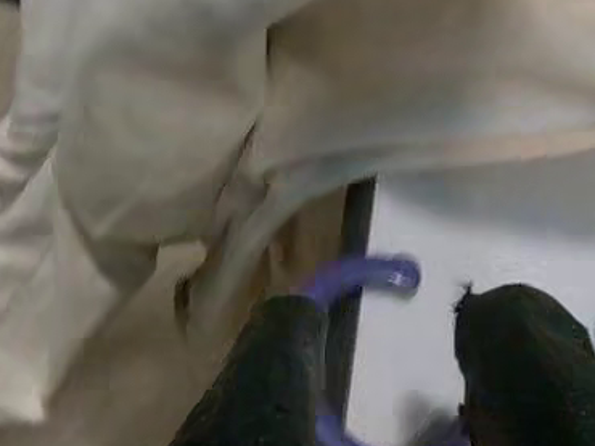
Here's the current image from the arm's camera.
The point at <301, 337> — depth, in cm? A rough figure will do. 9
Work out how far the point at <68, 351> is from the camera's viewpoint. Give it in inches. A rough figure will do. 11
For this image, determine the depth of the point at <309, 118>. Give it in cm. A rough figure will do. 17
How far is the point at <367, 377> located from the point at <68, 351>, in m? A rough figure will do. 0.20
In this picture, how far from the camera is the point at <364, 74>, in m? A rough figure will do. 0.16
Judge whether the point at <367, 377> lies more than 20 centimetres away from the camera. No.
